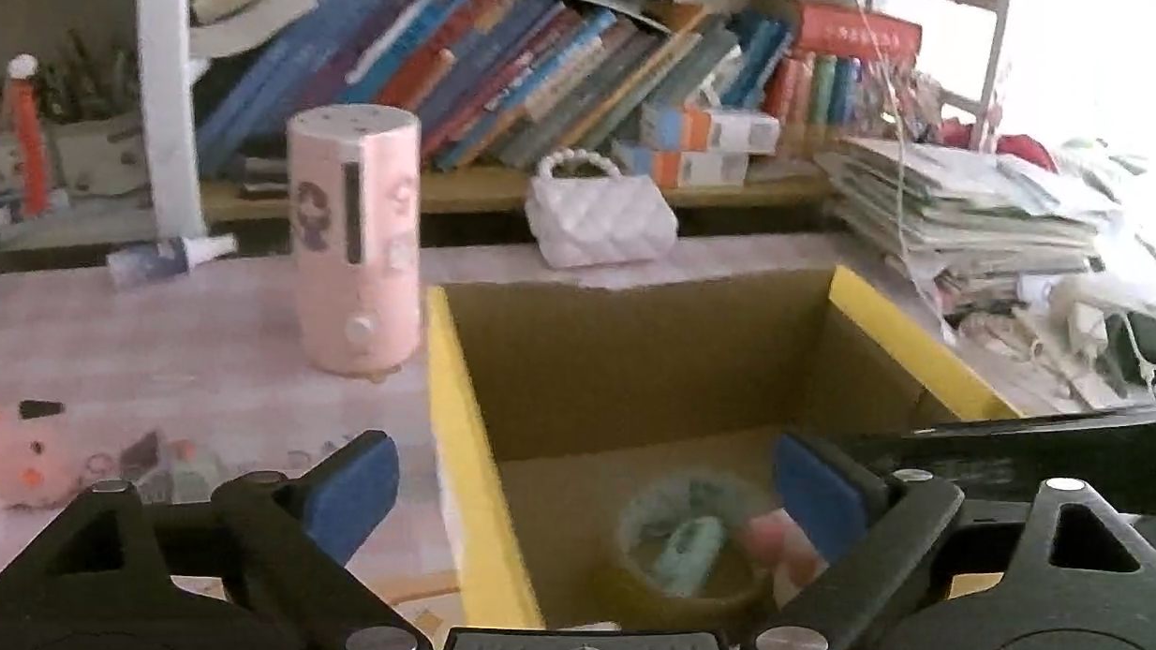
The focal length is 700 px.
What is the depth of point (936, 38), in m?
0.948
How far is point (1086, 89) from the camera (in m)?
1.267
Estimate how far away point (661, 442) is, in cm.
40.8
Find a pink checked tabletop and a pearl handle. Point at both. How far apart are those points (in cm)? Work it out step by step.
Pink checked tabletop: at (146, 337), depth ≈ 43.1 cm
Pearl handle: at (581, 158), depth ≈ 68.6 cm
Difference in the image plane ≈ 34.9 cm
Depth difference = 68.6 − 43.1 = 25.5 cm
Straight-line distance = √(difference in the image plane² + depth difference²) = √(34.9² + 25.5²) = 43.2 cm
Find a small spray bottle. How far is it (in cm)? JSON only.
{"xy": [170, 258], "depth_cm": 49.5}
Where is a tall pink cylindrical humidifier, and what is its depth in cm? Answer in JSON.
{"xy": [354, 243], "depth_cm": 39.0}
